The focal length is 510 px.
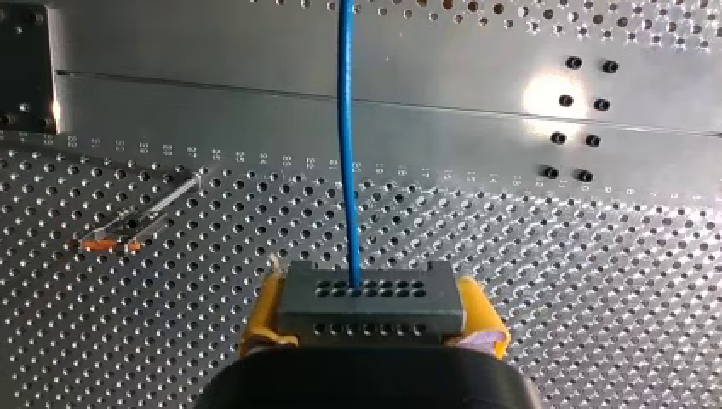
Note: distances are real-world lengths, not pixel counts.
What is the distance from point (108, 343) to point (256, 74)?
291 millimetres

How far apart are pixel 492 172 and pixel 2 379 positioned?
1.665 feet

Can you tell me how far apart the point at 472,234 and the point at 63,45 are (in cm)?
37.2

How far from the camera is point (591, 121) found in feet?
1.413

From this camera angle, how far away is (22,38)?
40.3cm

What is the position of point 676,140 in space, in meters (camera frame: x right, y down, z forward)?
(0.266, -0.066, 0.436)

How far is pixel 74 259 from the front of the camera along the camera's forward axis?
18.23 inches

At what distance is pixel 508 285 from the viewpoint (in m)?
0.476

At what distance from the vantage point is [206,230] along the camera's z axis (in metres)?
0.456

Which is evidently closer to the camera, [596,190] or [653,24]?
[653,24]

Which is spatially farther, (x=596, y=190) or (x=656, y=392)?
(x=656, y=392)

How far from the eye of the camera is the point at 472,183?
446mm

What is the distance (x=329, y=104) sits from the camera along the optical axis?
1.390 feet

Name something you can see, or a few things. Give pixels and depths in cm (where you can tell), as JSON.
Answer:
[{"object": "connector", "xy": [372, 311]}, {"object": "table", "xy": [598, 282], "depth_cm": 47.5}, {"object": "cable", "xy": [348, 144]}]

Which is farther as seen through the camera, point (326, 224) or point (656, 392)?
point (656, 392)

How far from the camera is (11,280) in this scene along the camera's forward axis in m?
0.468

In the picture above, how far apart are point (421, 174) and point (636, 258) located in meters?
0.213

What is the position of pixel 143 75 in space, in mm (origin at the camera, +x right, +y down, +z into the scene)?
(-177, -116, 416)
